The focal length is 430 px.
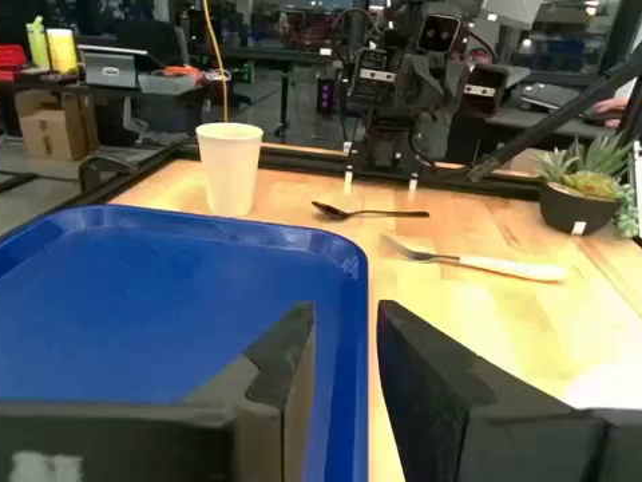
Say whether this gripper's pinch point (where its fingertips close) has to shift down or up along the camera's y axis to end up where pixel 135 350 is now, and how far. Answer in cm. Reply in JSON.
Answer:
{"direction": "down", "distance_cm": 6.6}

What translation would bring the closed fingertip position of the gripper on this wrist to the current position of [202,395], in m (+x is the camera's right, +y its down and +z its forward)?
(-0.023, 0.002, -0.048)

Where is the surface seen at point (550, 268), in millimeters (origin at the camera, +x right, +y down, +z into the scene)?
(268, 32, 514)

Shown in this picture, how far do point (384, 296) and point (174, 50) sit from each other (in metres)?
2.34

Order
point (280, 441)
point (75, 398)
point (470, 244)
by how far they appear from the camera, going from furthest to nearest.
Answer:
point (470, 244) → point (75, 398) → point (280, 441)

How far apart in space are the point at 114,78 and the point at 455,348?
7.712ft

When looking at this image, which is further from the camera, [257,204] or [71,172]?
[71,172]

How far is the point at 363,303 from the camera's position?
1.195ft

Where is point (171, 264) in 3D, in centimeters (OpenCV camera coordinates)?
(-15.8, 2.5, 45.2)

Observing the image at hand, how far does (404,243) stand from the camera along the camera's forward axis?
1.884ft

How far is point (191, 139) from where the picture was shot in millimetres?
861

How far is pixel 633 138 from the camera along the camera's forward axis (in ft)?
2.37

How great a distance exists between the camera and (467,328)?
0.41 m

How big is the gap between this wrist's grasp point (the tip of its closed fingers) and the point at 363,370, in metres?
0.19

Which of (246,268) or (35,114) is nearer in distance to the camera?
(246,268)

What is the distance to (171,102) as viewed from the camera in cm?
224.1

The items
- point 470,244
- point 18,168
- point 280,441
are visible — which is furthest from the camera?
point 18,168

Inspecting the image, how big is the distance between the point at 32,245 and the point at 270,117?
331.9 centimetres

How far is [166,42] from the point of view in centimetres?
226.8

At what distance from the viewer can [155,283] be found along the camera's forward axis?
41.9 cm

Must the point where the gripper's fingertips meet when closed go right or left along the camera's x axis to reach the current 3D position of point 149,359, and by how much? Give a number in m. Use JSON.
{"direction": "left", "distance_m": 0.138}

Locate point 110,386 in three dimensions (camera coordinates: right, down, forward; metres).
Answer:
(-0.149, 0.103, 0.298)

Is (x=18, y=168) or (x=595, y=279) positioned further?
(x=18, y=168)

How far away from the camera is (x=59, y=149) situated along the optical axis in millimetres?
3196

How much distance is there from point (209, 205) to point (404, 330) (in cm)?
56.7

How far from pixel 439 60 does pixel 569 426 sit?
0.57 metres

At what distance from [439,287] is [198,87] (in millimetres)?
2136
